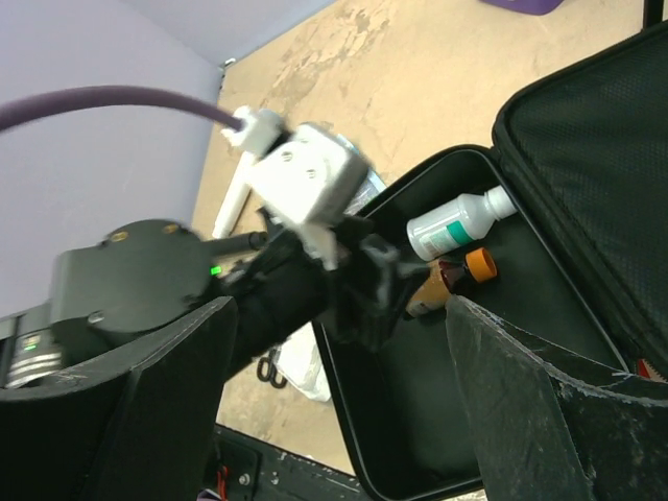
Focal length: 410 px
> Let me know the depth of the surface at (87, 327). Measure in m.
0.171
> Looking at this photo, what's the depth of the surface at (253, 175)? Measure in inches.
8.6
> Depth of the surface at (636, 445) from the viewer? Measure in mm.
54
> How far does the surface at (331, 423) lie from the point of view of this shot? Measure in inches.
18.7
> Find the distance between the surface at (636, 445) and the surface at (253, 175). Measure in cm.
19.9
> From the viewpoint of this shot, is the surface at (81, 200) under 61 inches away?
Yes.
